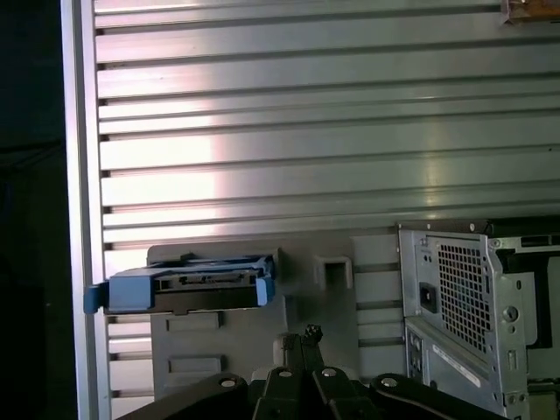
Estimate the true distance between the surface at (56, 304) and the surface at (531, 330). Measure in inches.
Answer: 53.0 inches
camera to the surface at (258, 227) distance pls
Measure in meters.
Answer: 0.373 meters
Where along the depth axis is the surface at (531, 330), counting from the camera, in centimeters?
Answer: 20.2 centimeters
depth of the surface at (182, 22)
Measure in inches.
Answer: 14.9 inches
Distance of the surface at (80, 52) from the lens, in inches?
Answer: 15.1 inches
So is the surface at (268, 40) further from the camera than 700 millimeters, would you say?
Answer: no
